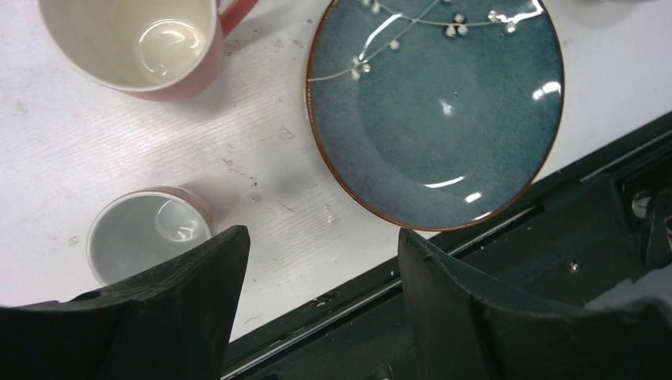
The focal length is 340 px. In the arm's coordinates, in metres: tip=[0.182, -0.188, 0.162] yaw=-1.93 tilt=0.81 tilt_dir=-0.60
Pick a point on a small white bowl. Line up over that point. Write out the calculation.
Small white bowl: pixel (152, 225)
Where the gripper would land: (286, 195)
Error right in the picture ≈ -0.109 m
Error up in the picture ≈ -0.023 m
Picture right, in the arm's axes = (cos(yaw), sin(yaw)) = (cos(-1.93), sin(-1.93)) = (-0.352, -0.936)
Picture up, in the arm's axes = (-sin(yaw), cos(yaw)) = (0.936, -0.352)
Move = error right * picture right + error up * picture up = -0.109 * (-0.352, -0.936) + (-0.023) * (0.936, -0.352) = (0.017, 0.110) m
Target = tip + move = (0.182, -0.188) + (0.017, 0.110) = (0.199, -0.078) m
Distance to move = sqrt(0.017^2 + 0.110^2) = 0.111 m
Lined up before moving (within 0.02 m)? 0.111 >= 0.02, so no
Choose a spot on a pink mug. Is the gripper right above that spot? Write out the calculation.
Pink mug: pixel (143, 45)
Where the gripper would land: (286, 195)
Error right in the picture ≈ -0.109 m
Error up in the picture ≈ 0.117 m
Picture right, in the arm's axes = (cos(yaw), sin(yaw)) = (cos(-1.93), sin(-1.93)) = (-0.352, -0.936)
Picture up, in the arm's axes = (-sin(yaw), cos(yaw)) = (0.936, -0.352)
Move = error right * picture right + error up * picture up = -0.109 * (-0.352, -0.936) + 0.117 * (0.936, -0.352) = (0.148, 0.061) m
Target = tip + move = (0.182, -0.188) + (0.148, 0.061) = (0.330, -0.127) m
Distance to move = sqrt(0.148^2 + 0.061^2) = 0.160 m
Lined up (within 0.02 m)? 0.160 >= 0.02, so no
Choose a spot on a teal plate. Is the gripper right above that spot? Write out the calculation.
Teal plate: pixel (437, 77)
Where the gripper would land: (286, 195)
Error right in the picture ≈ 0.117 m
Error up in the picture ≈ 0.098 m
Picture right, in the arm's axes = (cos(yaw), sin(yaw)) = (cos(-1.93), sin(-1.93)) = (-0.352, -0.936)
Picture up, in the arm's axes = (-sin(yaw), cos(yaw)) = (0.936, -0.352)
Move = error right * picture right + error up * picture up = 0.117 * (-0.352, -0.936) + 0.098 * (0.936, -0.352) = (0.051, -0.144) m
Target = tip + move = (0.182, -0.188) + (0.051, -0.144) = (0.233, -0.332) m
Distance to move = sqrt(0.051^2 + (-0.144)^2) = 0.153 m
Lined up (within 0.02 m)? 0.153 >= 0.02, so no
